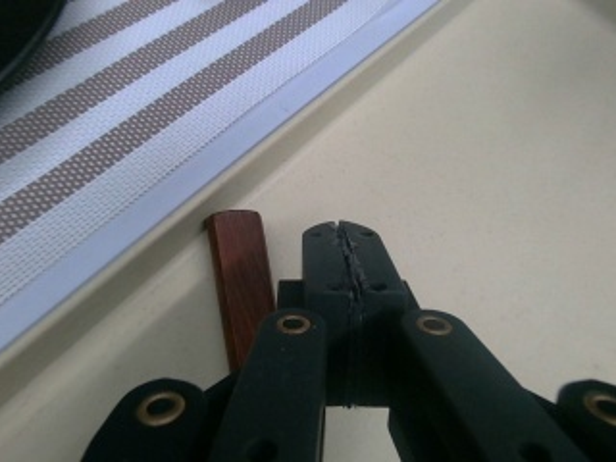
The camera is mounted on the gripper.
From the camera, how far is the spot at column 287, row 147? 0.146 m.
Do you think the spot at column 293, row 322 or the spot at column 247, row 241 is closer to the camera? The spot at column 293, row 322.
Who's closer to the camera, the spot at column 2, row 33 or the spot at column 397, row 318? The spot at column 397, row 318.
